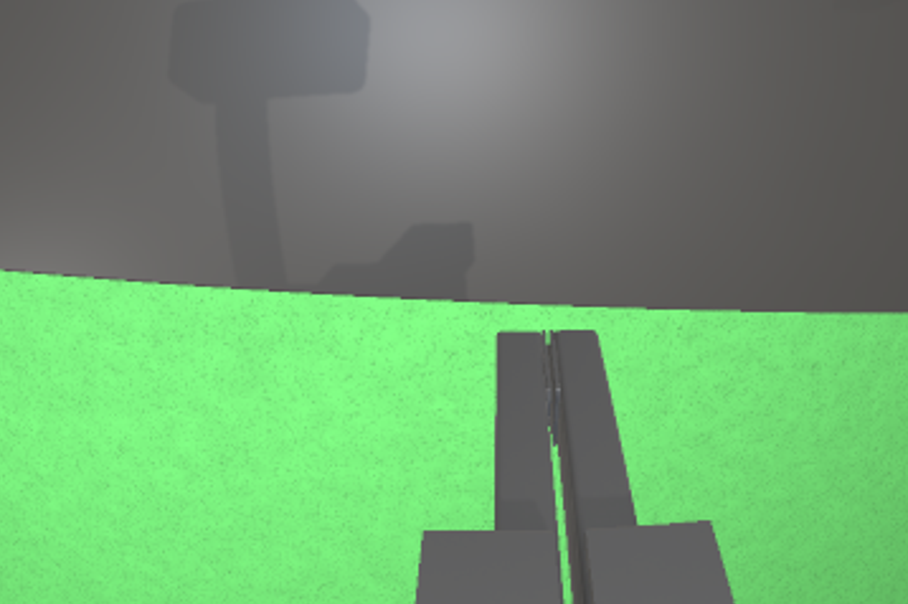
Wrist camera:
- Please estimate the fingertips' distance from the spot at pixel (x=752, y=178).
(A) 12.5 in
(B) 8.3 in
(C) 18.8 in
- (B)
